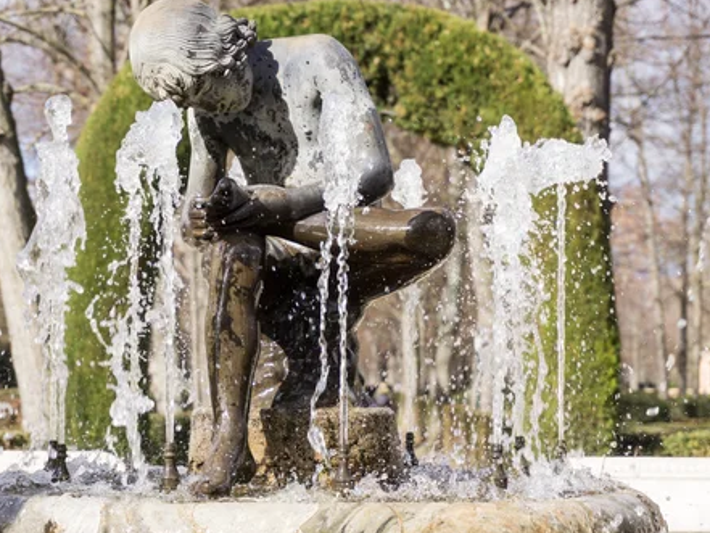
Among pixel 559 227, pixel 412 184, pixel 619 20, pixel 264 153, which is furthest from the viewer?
pixel 619 20

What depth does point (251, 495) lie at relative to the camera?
3.68m

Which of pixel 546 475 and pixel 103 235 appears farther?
pixel 103 235

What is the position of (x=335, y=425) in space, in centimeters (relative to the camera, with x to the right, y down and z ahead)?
(-6, 50, 405)

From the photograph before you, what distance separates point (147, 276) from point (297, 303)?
8.06 metres

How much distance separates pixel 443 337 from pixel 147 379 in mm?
9274

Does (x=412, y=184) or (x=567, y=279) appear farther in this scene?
(x=567, y=279)

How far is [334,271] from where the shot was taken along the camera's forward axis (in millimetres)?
4144

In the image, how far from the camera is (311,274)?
427cm

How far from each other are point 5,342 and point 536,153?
27.8 meters

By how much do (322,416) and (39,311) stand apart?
343 inches

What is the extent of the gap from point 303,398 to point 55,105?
2.55 meters

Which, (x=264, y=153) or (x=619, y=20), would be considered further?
(x=619, y=20)

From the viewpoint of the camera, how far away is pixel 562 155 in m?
10.4

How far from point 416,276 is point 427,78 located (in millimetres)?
7375

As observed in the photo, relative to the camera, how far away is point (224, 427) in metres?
3.79

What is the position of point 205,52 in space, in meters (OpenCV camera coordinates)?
(-0.45, -0.64, 3.84)

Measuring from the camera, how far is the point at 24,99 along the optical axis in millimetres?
23448

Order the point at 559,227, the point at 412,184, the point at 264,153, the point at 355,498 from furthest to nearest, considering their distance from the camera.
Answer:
the point at 559,227 > the point at 412,184 > the point at 264,153 > the point at 355,498

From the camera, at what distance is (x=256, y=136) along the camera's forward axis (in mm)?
4266

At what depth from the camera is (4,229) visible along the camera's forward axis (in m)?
11.5

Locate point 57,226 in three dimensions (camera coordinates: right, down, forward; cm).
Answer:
(-241, -33, 1037)

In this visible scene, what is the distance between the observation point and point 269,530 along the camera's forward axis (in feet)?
10.4
